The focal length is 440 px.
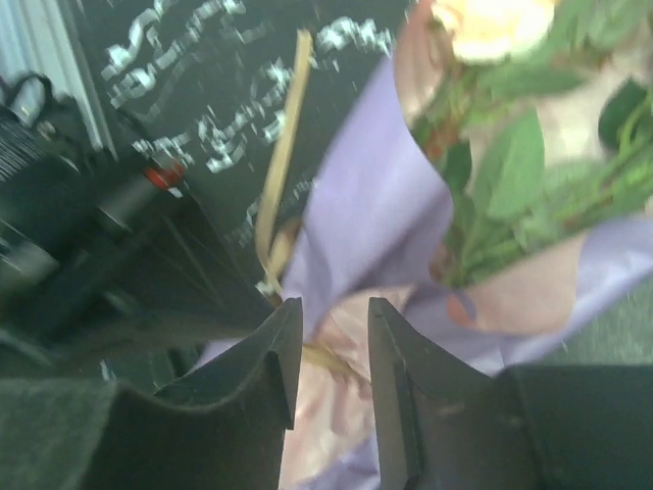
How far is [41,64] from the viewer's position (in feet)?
1.507

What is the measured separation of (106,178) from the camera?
15.8 centimetres

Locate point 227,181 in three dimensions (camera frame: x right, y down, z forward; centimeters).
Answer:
(-7.5, -4.8, 33.6)

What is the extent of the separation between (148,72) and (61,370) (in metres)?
0.313

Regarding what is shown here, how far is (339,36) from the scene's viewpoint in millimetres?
304

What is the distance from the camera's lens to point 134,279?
166 mm

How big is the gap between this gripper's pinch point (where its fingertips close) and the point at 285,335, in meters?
0.045

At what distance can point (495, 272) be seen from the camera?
216mm

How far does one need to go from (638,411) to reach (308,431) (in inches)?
7.65

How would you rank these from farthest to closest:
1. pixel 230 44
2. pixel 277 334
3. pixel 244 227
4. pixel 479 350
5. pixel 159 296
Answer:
1. pixel 230 44
2. pixel 244 227
3. pixel 479 350
4. pixel 159 296
5. pixel 277 334

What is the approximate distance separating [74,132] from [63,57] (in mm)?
87

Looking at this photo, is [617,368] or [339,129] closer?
[617,368]

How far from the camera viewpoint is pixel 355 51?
29.8cm

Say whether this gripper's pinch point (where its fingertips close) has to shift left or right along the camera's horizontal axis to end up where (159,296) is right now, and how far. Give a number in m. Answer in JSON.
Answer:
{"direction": "left", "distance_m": 0.067}

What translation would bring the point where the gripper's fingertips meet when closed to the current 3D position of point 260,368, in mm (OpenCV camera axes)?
(-16, 3, -64)

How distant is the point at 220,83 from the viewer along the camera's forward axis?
348 millimetres

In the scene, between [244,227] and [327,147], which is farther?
[244,227]

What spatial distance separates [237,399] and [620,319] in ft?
0.732

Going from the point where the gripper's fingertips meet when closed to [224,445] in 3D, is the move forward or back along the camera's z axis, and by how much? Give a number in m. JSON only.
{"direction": "back", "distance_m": 0.097}

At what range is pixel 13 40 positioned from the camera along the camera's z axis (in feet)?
1.596

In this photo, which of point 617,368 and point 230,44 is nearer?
point 617,368

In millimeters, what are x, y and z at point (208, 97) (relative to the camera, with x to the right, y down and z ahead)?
(-93, -116, 352)

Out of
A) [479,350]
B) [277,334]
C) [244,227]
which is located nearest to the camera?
[277,334]

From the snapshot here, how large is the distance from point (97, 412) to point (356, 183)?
16.7 cm

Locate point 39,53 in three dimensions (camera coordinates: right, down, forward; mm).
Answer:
(-296, -197, 463)

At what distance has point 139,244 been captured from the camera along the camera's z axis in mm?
163

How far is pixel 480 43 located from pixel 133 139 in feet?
0.997
